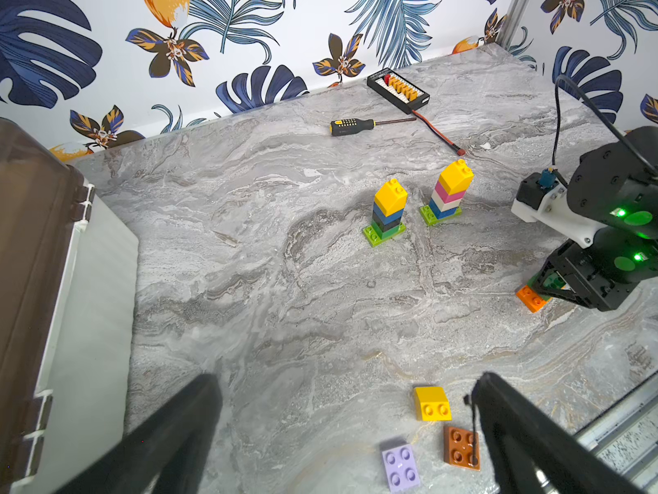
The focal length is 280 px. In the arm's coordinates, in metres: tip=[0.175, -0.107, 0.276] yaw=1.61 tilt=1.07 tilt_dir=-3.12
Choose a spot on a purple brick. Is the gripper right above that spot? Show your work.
Purple brick: at (399, 457)
Where the gripper would land: (344, 422)
Gap right in the image ≈ 0.058 m
Gap up in the image ≈ -0.030 m
Image right, in the arm's axes = (cos(yaw), sin(yaw)) = (cos(1.61), sin(1.61)) = (-0.039, 0.999)
Image up, in the arm's axes = (-sin(yaw), cos(yaw)) = (-0.999, -0.039)
Move = gap right × image right + gap up × image up = 0.058 × (-0.039, 0.999) + (-0.030) × (-0.999, -0.039) = (0.028, 0.059) m
Target = tip + move = (0.175, -0.107) + (0.028, 0.059) = (0.203, -0.048) m
Length of the move = √(0.028² + 0.059²) = 0.065 m
Lined up (within 0.02 m)? 0.065 ≥ 0.02, so no
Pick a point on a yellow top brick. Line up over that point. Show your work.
Yellow top brick: at (457, 177)
Where the gripper would land: (344, 422)
Gap right in the image ≈ 0.161 m
Gap up in the image ≈ 0.273 m
Image right, in the arm's axes = (cos(yaw), sin(yaw)) = (cos(1.61), sin(1.61)) = (-0.039, 0.999)
Image up, in the arm's axes = (-sin(yaw), cos(yaw)) = (-0.999, -0.039)
Move = gap right × image right + gap up × image up = 0.161 × (-0.039, 0.999) + 0.273 × (-0.999, -0.039) = (-0.279, 0.150) m
Target = tip + move = (0.175, -0.107) + (-0.279, 0.150) = (-0.104, 0.043) m
Length of the move = √((-0.279)² + 0.150²) = 0.317 m
Lined up before the move (within 0.02 m)? 0.317 ≥ 0.02, so no
